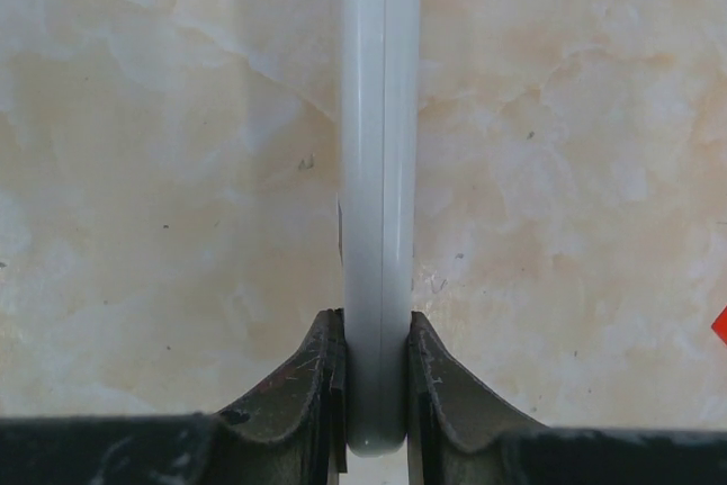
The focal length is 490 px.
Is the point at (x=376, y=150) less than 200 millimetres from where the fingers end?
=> Yes.
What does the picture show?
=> It shows dark gripper fingers on either side of a long pale bar with a rounded end, over a beige marble-patterned surface, with a bit of red at the right edge.
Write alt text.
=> A robot gripper closes around a long, smooth, pale grey object above a marbled surface.
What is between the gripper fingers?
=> A long pale grey object
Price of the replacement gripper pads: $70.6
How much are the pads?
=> $70.6
